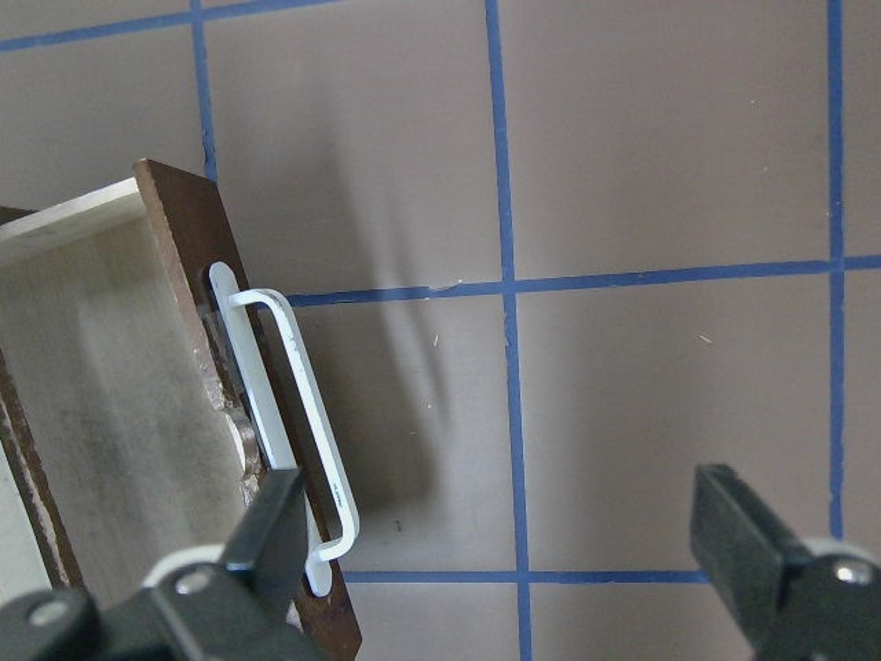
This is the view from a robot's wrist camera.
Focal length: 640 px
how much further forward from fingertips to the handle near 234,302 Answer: 8.3 in
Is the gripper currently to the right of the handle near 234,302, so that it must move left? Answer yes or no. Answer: Yes
